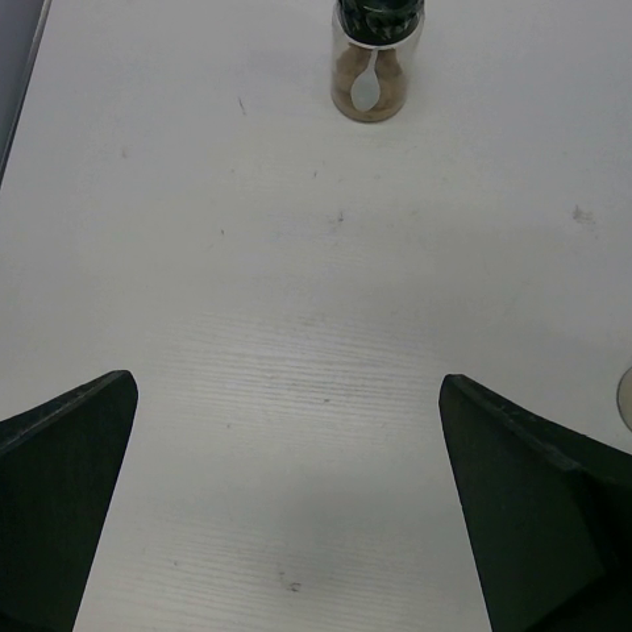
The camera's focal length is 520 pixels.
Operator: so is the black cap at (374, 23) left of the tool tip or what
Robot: No
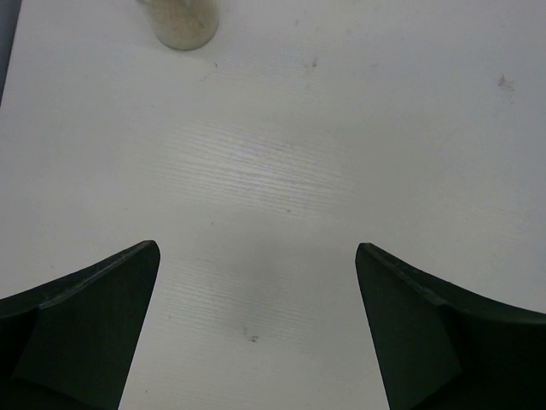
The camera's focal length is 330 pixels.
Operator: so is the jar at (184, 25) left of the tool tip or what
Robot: Yes
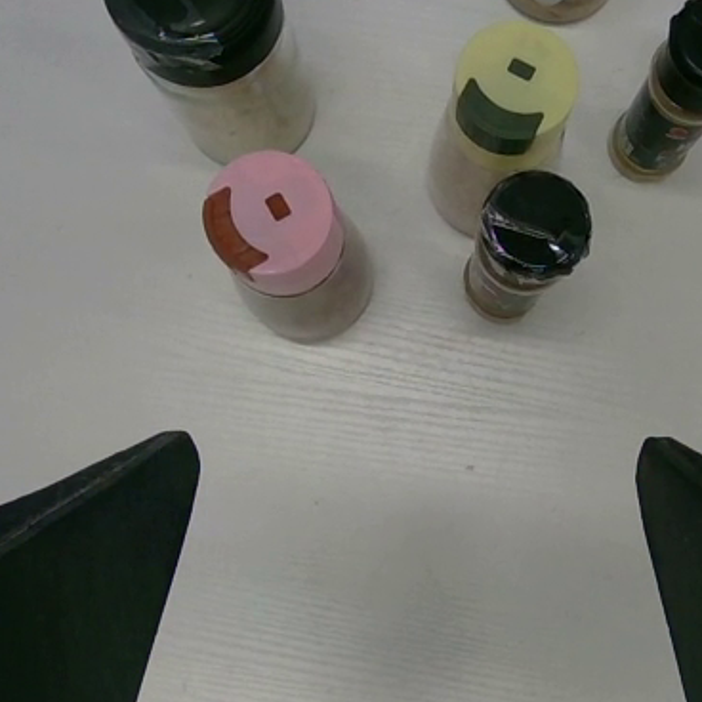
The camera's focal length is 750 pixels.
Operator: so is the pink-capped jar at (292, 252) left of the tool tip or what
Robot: Yes
